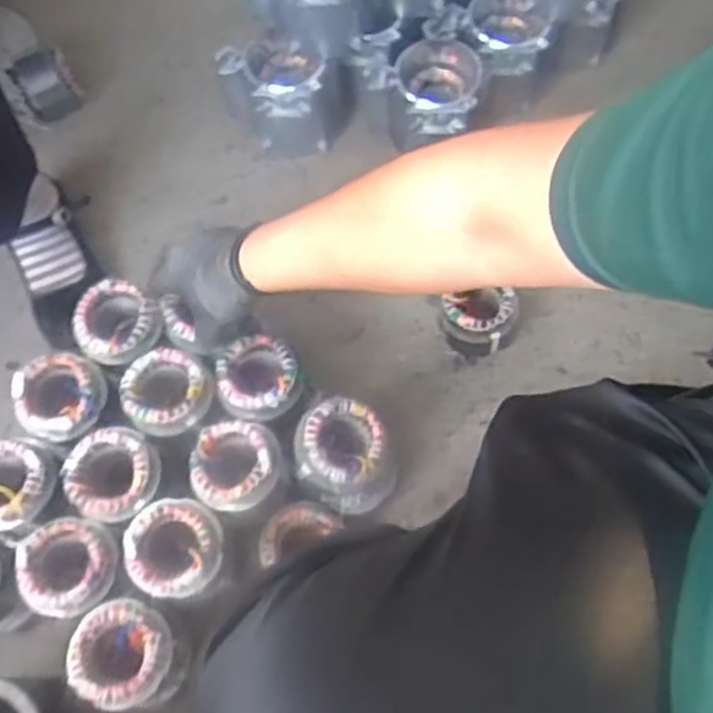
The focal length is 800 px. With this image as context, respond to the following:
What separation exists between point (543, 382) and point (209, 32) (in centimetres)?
63.5

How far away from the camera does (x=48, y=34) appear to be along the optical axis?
1039 millimetres

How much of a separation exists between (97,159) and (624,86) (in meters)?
0.674

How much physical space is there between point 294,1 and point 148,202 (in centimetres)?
30.2

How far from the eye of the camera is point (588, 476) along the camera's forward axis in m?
0.438

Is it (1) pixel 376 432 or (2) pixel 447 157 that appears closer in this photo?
(2) pixel 447 157

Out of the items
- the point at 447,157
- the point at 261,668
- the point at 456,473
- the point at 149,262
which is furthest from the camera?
the point at 149,262

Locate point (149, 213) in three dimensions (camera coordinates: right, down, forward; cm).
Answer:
(-25.0, -17.3, 96.7)

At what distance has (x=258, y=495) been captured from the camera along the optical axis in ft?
2.375

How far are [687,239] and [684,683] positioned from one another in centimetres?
19.3

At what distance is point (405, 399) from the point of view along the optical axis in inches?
34.21

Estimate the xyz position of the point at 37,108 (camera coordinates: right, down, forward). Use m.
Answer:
(-0.395, -0.307, 0.987)

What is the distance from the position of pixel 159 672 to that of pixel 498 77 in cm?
69.4

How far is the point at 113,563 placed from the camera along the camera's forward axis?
0.710 meters

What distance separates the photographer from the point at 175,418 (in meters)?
0.739

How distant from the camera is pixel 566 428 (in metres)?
0.479

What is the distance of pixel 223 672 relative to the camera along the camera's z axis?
0.363m

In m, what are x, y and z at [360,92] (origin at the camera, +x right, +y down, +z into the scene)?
(0.004, -0.314, 0.950)

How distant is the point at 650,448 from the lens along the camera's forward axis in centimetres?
45.4

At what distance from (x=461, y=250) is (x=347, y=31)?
1.563 ft

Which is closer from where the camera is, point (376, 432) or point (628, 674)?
point (628, 674)

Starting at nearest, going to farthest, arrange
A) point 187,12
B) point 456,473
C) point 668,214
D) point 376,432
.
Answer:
point 668,214
point 376,432
point 456,473
point 187,12

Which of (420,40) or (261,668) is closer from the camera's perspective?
(261,668)
